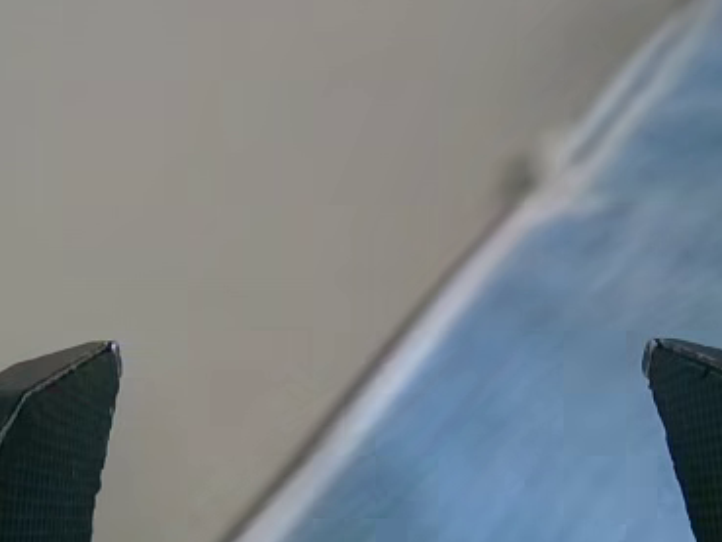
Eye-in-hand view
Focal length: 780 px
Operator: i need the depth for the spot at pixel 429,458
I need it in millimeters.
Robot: The camera sees the spot at pixel 429,458 at a depth of 177 mm.
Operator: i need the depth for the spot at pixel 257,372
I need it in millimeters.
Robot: The camera sees the spot at pixel 257,372 at a depth of 199 mm.
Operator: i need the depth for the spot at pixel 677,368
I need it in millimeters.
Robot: The camera sees the spot at pixel 677,368 at a depth of 99 mm.
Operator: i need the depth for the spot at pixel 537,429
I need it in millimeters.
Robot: The camera sees the spot at pixel 537,429 at a depth of 182 mm.
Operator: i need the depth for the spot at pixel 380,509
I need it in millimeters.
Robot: The camera sees the spot at pixel 380,509 at a depth of 168 mm.
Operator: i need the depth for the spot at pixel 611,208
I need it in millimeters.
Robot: The camera sees the spot at pixel 611,208 at a depth of 233 mm.
